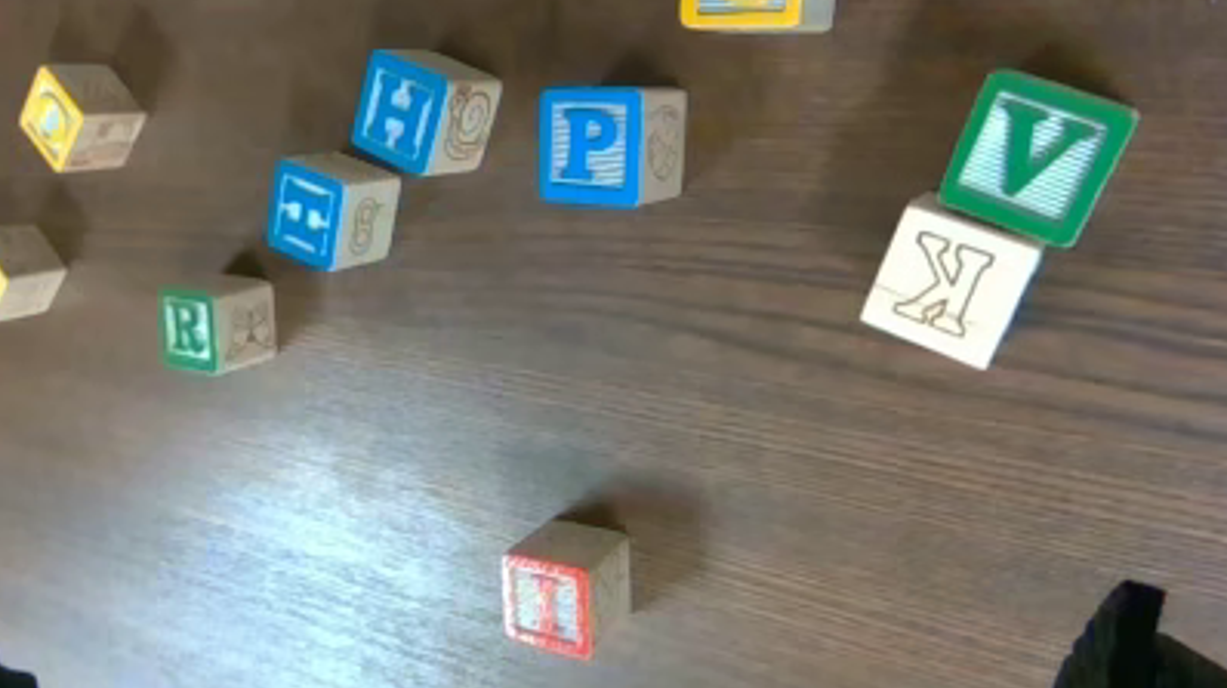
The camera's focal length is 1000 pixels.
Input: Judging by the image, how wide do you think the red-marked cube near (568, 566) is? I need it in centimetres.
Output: 4 cm
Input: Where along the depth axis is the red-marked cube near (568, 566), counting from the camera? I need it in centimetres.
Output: 30 cm
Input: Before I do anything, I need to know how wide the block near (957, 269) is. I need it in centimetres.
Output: 3 cm
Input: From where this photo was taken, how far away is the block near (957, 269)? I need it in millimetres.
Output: 225 mm
